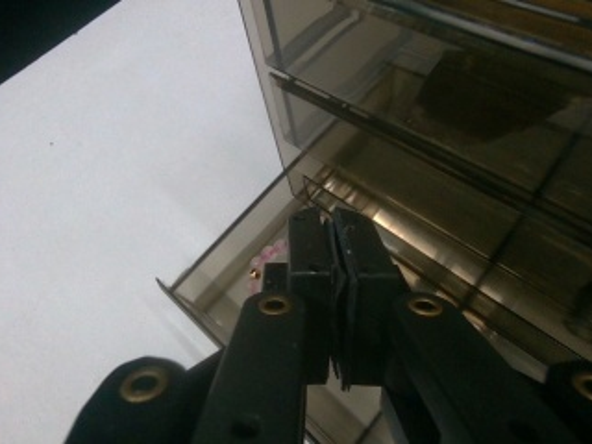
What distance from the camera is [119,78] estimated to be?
24.1 cm

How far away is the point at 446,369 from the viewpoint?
0.06 meters

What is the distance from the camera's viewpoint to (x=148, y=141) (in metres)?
0.21

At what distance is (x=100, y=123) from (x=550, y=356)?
0.23m

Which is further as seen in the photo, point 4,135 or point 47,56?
point 47,56

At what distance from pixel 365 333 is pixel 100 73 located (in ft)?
0.81

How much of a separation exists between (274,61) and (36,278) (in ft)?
0.48

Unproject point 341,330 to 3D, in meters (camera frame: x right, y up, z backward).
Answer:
(0.009, -0.021, -0.080)

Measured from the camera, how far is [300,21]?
9.8 cm

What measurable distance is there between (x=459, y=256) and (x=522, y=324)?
3.0 cm

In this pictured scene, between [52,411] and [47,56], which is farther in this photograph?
[47,56]

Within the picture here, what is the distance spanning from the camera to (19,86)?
254 mm

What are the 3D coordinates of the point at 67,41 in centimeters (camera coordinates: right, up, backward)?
(-15.7, 12.4, -27.1)

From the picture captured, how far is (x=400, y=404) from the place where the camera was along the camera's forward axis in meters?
0.07

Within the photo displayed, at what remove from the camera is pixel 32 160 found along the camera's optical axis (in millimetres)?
218

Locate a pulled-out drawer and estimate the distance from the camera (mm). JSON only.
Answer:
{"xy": [219, 269], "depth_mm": 158}

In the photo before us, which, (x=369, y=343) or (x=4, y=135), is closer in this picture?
(x=369, y=343)

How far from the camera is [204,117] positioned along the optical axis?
213 mm
